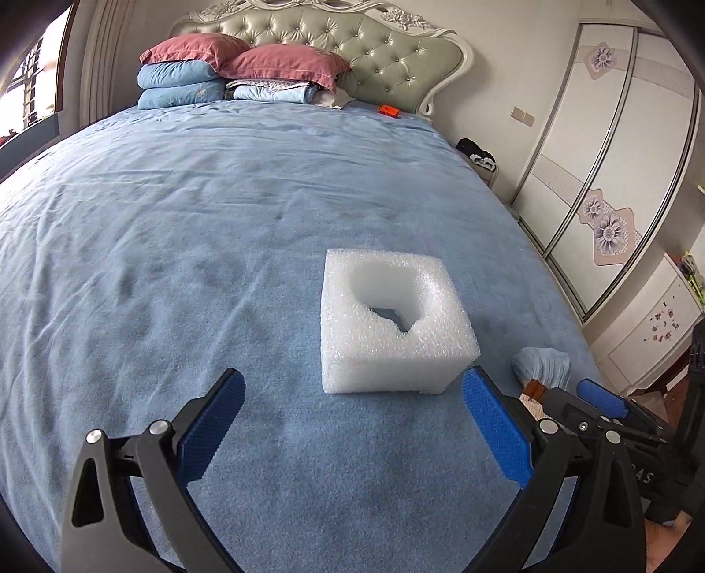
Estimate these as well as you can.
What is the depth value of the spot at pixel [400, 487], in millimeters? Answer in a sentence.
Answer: The distance from the camera to the spot at pixel [400, 487] is 122 mm.
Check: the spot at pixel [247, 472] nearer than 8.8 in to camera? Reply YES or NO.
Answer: YES
